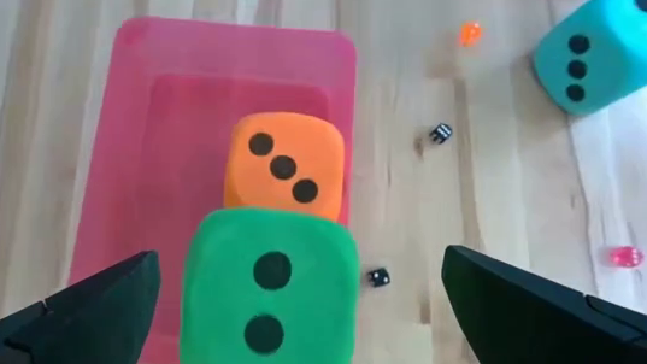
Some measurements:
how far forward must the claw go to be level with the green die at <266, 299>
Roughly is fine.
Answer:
Approximately 2 in
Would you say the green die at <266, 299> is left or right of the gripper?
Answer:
Left
